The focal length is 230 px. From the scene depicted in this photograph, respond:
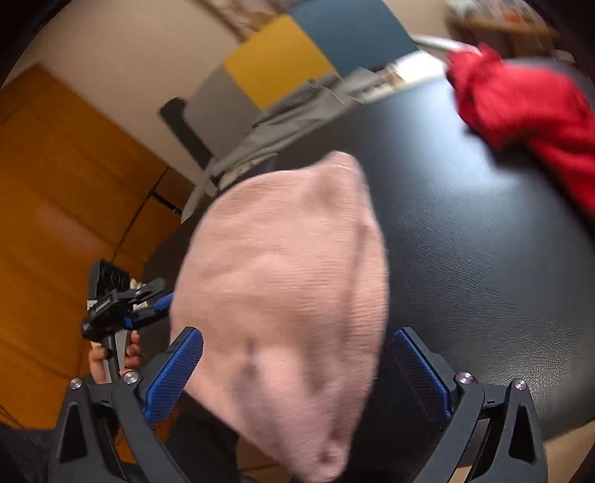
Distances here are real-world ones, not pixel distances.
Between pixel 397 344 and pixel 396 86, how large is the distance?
81.4 centimetres

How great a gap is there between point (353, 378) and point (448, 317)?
89 mm

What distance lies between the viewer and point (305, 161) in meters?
0.418

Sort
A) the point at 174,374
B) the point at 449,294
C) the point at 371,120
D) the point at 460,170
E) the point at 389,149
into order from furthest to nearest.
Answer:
the point at 371,120, the point at 389,149, the point at 460,170, the point at 449,294, the point at 174,374

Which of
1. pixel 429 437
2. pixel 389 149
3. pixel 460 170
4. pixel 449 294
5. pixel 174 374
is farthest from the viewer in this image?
pixel 389 149

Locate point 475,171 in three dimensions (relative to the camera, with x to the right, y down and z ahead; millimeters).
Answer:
(200, -100, 185)

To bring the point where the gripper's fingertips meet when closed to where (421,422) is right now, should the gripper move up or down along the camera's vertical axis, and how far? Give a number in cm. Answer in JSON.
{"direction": "down", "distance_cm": 8.4}

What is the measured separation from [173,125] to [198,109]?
238 millimetres

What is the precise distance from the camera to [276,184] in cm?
22.6

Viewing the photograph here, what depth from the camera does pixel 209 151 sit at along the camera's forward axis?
109.8 cm

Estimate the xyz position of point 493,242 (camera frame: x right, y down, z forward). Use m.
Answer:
(0.173, -0.016, 0.147)

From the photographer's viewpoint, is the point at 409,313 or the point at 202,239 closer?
the point at 409,313

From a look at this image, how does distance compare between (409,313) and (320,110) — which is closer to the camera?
(409,313)

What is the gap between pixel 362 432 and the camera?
14.2 centimetres

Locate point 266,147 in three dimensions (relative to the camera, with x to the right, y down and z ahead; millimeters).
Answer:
(-122, -439, 811)

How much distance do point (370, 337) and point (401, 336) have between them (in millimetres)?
56

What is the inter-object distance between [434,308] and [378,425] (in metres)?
0.105

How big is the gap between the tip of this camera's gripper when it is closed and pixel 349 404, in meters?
0.080

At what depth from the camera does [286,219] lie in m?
0.201

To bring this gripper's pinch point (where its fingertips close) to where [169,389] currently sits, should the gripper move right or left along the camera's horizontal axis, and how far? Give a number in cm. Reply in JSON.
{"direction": "left", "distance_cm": 5.0}

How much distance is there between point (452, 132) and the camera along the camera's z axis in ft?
0.747

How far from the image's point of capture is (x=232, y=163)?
0.928 meters

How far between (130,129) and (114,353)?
159.2 centimetres

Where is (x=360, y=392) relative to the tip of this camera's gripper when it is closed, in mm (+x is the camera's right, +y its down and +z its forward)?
(45, 62, 16)

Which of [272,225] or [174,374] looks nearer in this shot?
[174,374]

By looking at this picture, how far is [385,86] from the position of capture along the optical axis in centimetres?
57.1

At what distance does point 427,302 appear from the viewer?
16.7 centimetres
